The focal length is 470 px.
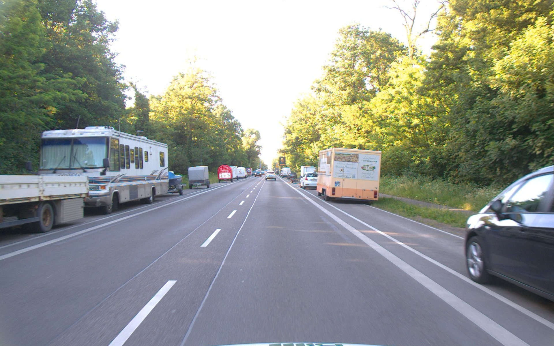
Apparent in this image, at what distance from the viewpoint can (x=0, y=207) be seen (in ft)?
33.6

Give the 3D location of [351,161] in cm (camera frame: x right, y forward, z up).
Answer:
(357, 2373, 43)

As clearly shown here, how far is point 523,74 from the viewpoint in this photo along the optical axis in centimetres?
1798

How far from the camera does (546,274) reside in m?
5.14

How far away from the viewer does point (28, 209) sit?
39.3ft

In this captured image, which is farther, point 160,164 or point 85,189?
point 160,164

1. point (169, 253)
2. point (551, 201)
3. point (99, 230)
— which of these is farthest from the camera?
point (99, 230)

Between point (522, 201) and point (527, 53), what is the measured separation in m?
12.8

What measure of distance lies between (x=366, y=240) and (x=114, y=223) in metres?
8.02

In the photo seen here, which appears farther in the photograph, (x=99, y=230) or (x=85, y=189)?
(x=85, y=189)

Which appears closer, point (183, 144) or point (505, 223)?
point (505, 223)

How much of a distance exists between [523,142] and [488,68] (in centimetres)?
354

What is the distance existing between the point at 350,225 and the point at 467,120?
1142 centimetres

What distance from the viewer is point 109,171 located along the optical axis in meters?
17.2

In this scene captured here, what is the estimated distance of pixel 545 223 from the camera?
5.18m

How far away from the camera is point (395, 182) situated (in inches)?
1384

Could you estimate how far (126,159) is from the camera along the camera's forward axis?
63.2 ft

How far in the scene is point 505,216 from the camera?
604 centimetres

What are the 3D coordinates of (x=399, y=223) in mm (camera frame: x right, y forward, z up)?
(3663, 14433, -1579)

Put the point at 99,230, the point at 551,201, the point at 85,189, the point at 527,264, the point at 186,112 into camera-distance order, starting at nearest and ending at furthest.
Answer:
1. the point at 551,201
2. the point at 527,264
3. the point at 99,230
4. the point at 85,189
5. the point at 186,112

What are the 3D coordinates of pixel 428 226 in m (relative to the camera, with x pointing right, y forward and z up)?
(4.33, 13.76, -1.58)

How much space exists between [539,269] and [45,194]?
11238 millimetres

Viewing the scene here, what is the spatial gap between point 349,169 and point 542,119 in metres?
9.42
